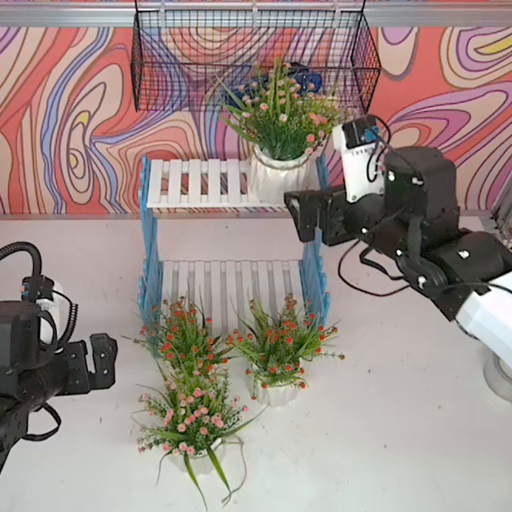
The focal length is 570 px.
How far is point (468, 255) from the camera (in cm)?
54.2
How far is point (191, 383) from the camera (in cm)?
81.4
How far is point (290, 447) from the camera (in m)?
0.903
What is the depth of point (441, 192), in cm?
55.1
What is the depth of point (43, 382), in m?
0.620
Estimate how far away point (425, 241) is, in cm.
56.6
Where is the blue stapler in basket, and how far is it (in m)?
(306, 79), 0.872 m
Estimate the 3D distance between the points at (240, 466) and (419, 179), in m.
0.529
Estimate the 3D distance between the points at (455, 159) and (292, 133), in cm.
56.4
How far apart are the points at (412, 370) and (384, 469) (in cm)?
18.9
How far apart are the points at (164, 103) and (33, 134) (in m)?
0.270
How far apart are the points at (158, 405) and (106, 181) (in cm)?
55.3
